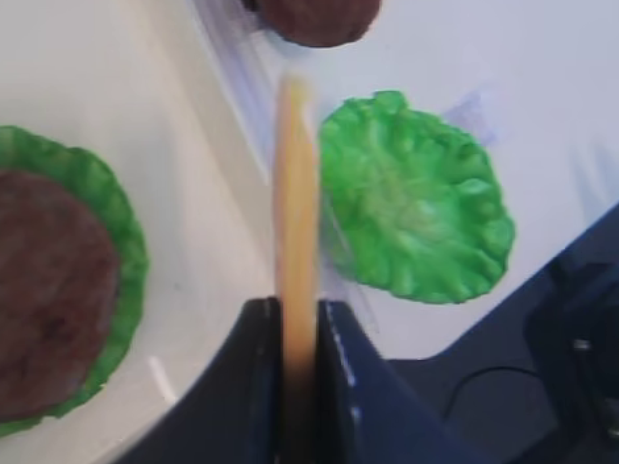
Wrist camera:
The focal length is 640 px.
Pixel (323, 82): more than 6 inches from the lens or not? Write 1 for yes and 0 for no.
1

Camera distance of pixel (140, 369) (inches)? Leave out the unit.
11.8

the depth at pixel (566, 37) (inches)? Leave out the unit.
19.2

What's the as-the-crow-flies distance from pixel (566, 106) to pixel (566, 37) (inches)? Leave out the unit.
2.1

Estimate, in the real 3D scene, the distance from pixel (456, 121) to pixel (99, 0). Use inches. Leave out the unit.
9.3

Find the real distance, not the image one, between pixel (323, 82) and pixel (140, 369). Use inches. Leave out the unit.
7.2

